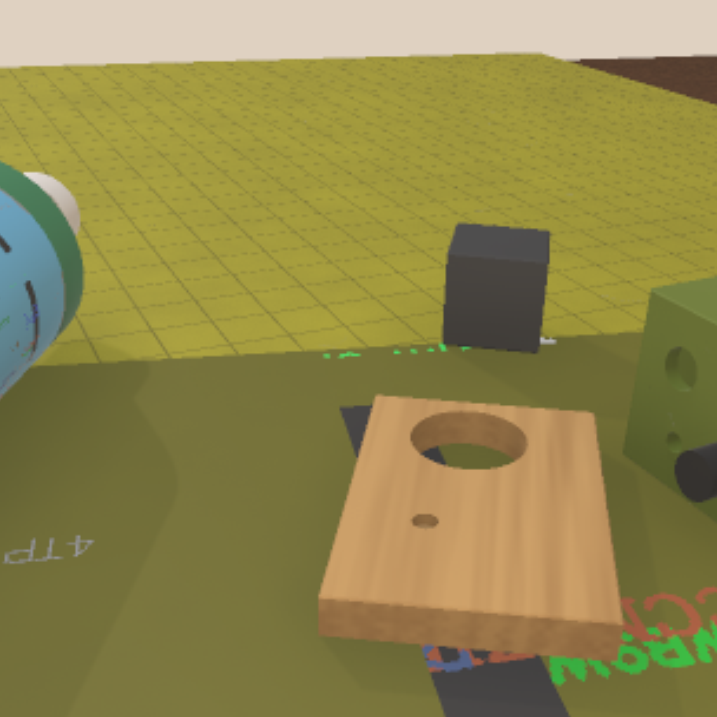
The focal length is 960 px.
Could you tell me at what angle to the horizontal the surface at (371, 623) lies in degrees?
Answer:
90 degrees.
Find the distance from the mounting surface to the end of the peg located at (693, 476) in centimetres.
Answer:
1 centimeter.
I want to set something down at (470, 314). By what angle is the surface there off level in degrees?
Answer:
90 degrees.
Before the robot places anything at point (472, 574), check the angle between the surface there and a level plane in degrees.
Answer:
0 degrees.
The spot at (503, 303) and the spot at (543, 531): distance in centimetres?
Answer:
13 centimeters.
